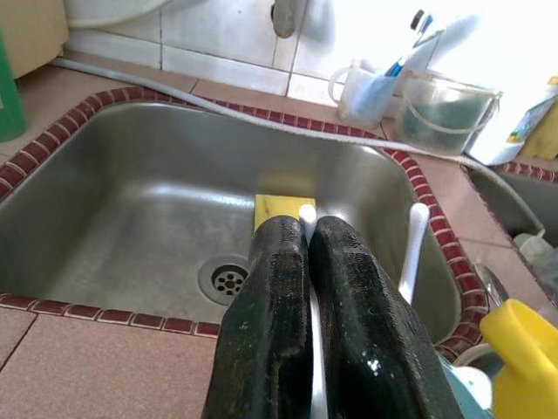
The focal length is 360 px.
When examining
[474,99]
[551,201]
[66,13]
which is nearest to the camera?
[474,99]

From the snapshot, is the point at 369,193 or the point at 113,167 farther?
the point at 369,193

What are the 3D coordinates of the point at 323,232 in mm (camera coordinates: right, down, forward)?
(10, 6, 85)

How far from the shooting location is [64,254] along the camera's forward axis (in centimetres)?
38.3

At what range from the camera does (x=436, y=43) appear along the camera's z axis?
1.614 ft

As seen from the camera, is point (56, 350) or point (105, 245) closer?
point (56, 350)

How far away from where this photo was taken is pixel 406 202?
428 mm

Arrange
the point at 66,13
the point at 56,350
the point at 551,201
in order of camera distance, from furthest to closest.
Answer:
1. the point at 551,201
2. the point at 66,13
3. the point at 56,350

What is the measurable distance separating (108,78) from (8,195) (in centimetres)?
23.9

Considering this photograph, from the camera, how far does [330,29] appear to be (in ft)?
1.58

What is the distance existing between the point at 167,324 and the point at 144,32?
0.44 m

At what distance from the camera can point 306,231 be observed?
9.4 centimetres

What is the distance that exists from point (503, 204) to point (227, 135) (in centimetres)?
43.7

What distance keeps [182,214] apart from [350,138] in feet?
0.89

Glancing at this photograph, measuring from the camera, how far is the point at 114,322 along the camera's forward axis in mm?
212

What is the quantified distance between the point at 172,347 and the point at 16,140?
264mm

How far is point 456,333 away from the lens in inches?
10.42

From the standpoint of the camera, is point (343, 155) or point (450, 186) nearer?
point (450, 186)

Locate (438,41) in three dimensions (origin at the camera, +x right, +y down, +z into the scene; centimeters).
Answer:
(22.2, -23.5, 49.0)

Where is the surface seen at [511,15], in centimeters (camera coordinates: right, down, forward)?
(31.0, -25.9, 46.6)

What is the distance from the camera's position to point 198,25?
48.3cm

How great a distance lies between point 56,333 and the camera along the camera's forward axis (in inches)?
7.87

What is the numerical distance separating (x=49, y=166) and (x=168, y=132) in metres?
0.17
